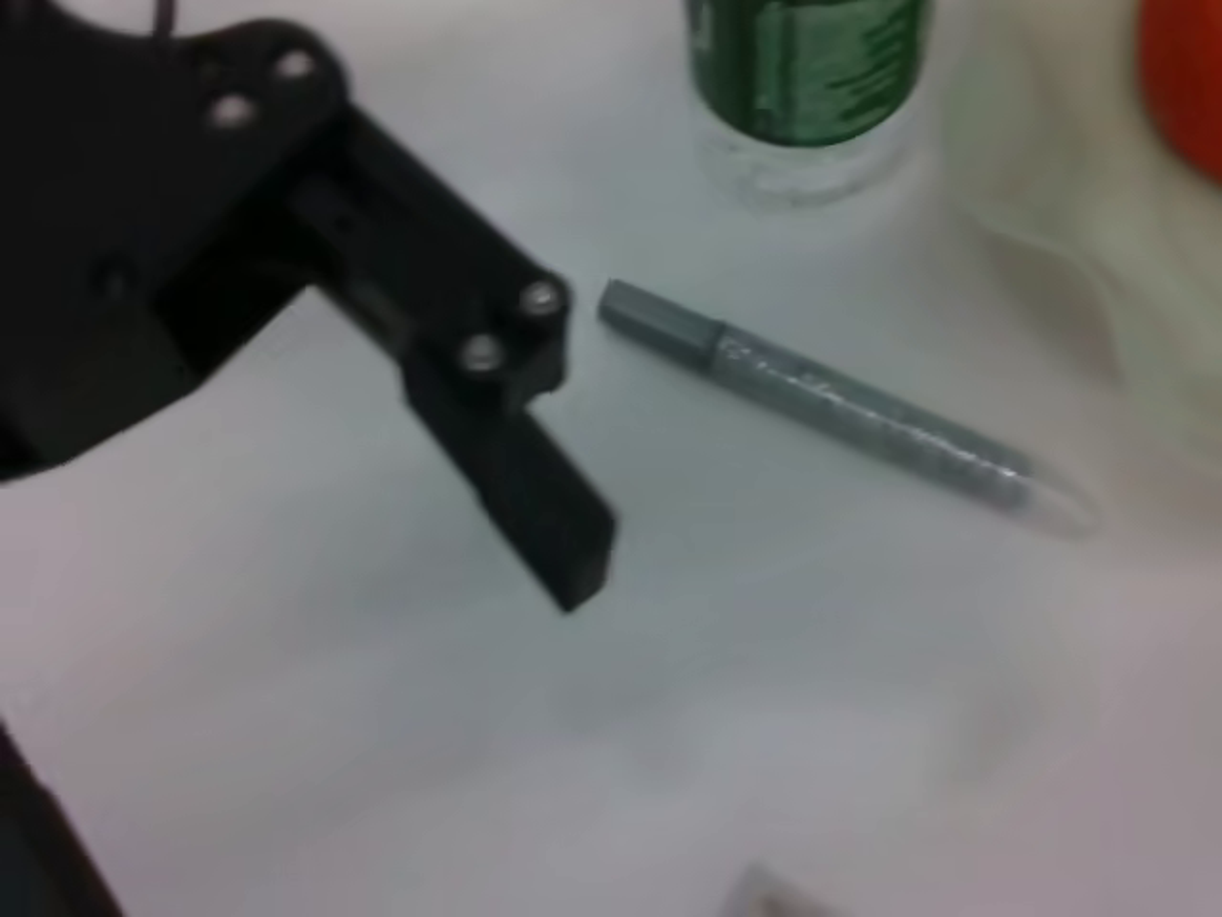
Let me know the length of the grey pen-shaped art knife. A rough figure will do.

13 cm.

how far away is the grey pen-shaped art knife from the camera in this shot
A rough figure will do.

28 cm.

